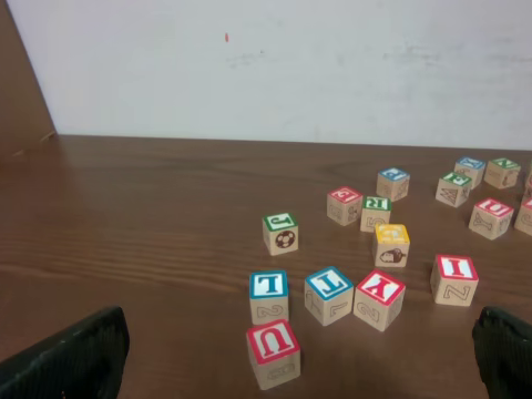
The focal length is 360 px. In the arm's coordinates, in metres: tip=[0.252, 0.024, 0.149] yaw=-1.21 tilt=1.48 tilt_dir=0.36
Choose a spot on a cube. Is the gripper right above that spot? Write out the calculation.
Cube: pixel (272, 344)
Spot straight below the gripper: below the picture
Error right in the picture: about -0.017 m
Error up in the picture: about 0.094 m
Picture right, in the arm's axes = (cos(yaw), sin(yaw)) = (cos(-1.21), sin(-1.21)) = (0.353, -0.936)
Picture up, in the arm's axes = (-sin(yaw), cos(yaw)) = (0.936, 0.353)
Move = error right * picture right + error up * picture up = -0.017 * (0.353, -0.936) + 0.094 * (0.936, 0.353) = (0.082, 0.049) m
New position = tip + move = (0.252, 0.024) + (0.082, 0.049) = (0.334, 0.073) m
Distance to move = sqrt(0.082^2 + 0.049^2) = 0.096 m
Lined up (within 0.02 m)? 0.096 >= 0.02, so no
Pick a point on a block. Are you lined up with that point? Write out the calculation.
Block: pixel (380, 288)
Spot straight below the gripper: below the picture
Error right in the picture: about 0.066 m
Error up in the picture: about 0.145 m
Picture right, in the arm's axes = (cos(yaw), sin(yaw)) = (cos(-1.21), sin(-1.21)) = (0.353, -0.936)
Picture up, in the arm's axes = (-sin(yaw), cos(yaw)) = (0.936, 0.353)
Move = error right * picture right + error up * picture up = 0.066 * (0.353, -0.936) + 0.145 * (0.936, 0.353) = (0.159, -0.011) m
New position = tip + move = (0.252, 0.024) + (0.159, -0.011) = (0.411, 0.013) m
Distance to move = sqrt(0.159^2 + (-0.011)^2) = 0.159 m
Lined up (within 0.02 m)? 0.159 >= 0.02, so no
